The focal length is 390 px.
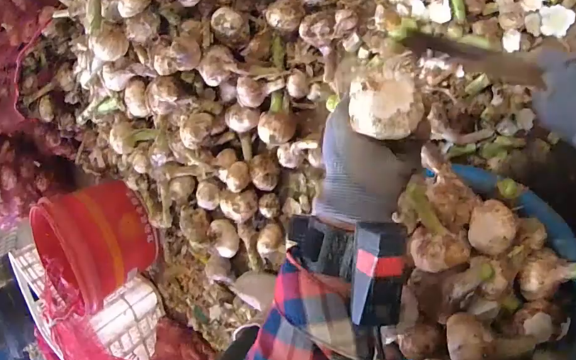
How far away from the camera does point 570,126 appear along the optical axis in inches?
9.63

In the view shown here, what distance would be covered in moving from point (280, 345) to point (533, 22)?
432 mm

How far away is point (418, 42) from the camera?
11.13 inches

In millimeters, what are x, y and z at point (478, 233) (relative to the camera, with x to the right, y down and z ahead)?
(163, 49, 306)

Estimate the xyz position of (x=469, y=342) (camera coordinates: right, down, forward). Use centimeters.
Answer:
(15.0, 14.9, 29.3)

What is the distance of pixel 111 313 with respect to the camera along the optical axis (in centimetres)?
86.9

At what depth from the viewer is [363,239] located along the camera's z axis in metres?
0.234

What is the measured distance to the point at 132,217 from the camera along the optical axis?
0.815m

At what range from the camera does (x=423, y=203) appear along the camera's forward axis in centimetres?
33.0

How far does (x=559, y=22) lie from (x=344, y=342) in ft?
1.373

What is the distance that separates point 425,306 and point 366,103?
0.761 ft

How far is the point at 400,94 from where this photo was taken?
254 millimetres

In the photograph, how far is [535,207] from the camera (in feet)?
1.073

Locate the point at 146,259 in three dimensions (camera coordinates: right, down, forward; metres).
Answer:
(-0.360, 0.189, 0.897)

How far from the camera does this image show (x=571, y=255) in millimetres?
312
